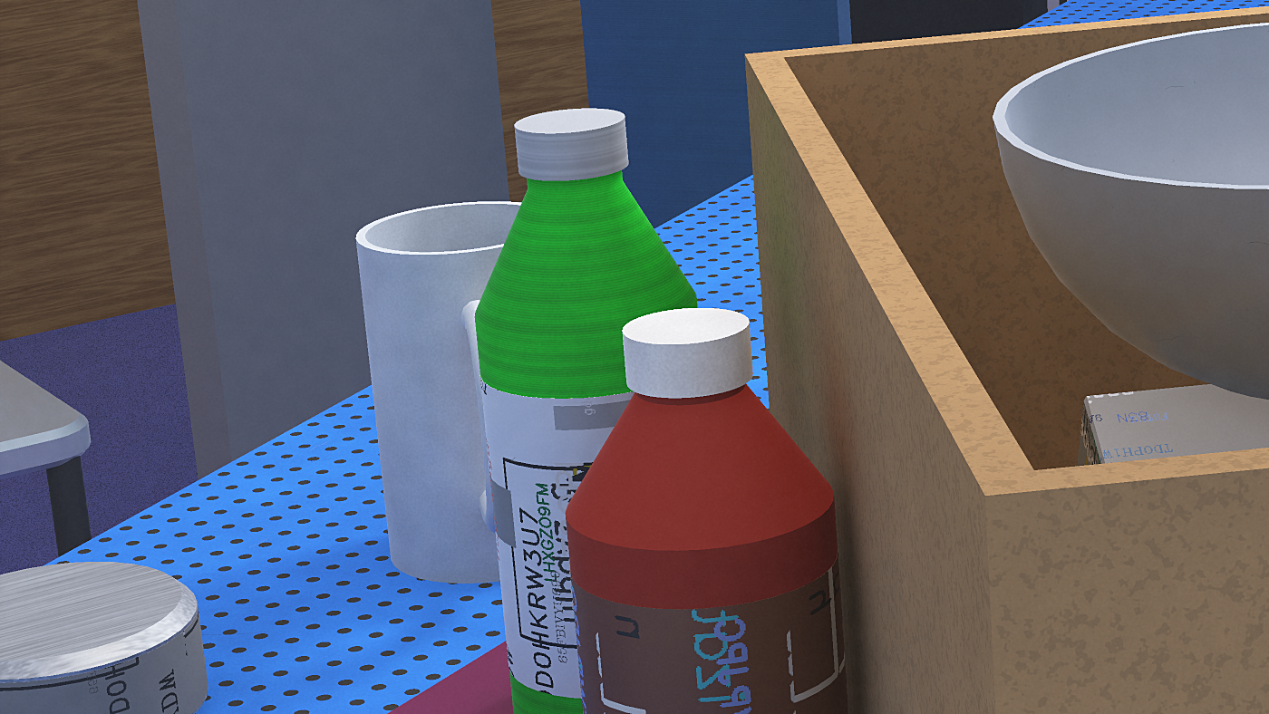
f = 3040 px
Operator: Which has more distance from the camera: pixel x=455, y=380 or the bottle at x=703, y=541? Answer in a sentence.
Robot: I'd go with pixel x=455, y=380.
Operator: Which has more distance from the camera: pixel x=195, y=149 or pixel x=788, y=423? Answer in a sentence.
Robot: I'd go with pixel x=195, y=149.
Operator: Which has more distance from the camera: pixel x=558, y=643 or pixel x=101, y=448? Answer in a sentence.
Robot: I'd go with pixel x=101, y=448.
